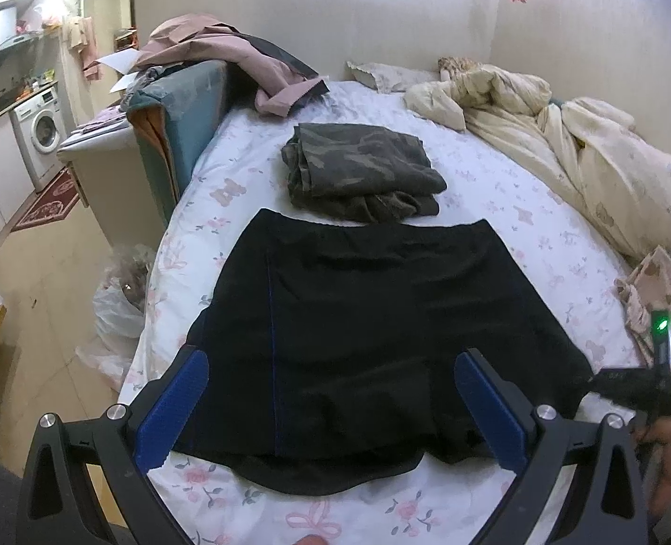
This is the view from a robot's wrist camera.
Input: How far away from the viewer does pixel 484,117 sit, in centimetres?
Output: Seen from the camera, pixel 484,117 lies at a depth of 86.1 cm.
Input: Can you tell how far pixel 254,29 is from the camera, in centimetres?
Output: Looking through the camera, pixel 254,29 is about 105.4 cm away.
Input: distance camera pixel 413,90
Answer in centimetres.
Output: The estimated depth of pixel 413,90 from the camera is 94.5 cm.
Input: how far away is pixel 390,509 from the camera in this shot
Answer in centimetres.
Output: From where the picture was taken, pixel 390,509 is about 19.1 cm away.
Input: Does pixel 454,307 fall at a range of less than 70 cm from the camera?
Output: Yes
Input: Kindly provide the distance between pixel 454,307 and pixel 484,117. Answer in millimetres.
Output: Straight-line distance, pixel 454,307 to pixel 484,117: 893 mm.
